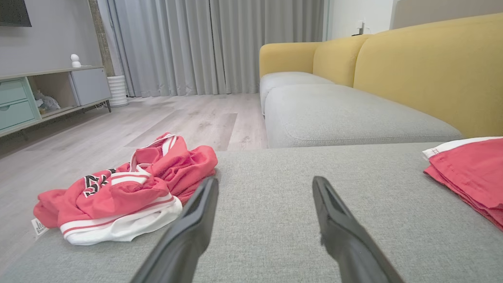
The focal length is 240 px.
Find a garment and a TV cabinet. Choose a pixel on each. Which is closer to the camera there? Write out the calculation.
Garment: pixel (124, 190), depth ≈ 25.4 cm
TV cabinet: pixel (14, 103), depth ≈ 154.2 cm
Depths: 25.4 < 154.2
Closer to the camera: garment
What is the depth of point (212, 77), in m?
3.578
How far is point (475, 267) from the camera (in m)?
0.205
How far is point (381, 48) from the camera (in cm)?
125.6
